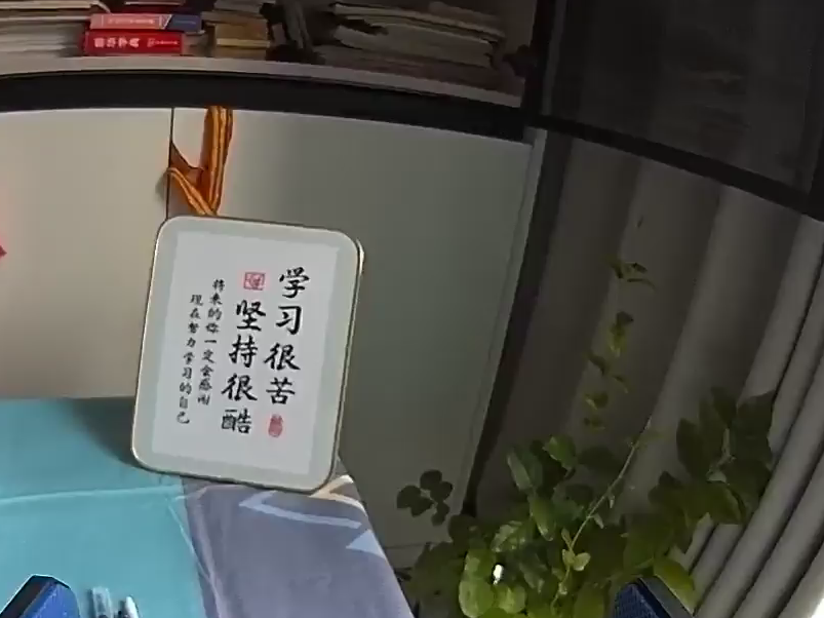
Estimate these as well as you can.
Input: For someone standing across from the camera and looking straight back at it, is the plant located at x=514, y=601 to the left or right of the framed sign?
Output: left
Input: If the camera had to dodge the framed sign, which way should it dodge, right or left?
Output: right
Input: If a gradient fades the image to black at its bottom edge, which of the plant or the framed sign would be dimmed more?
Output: the plant
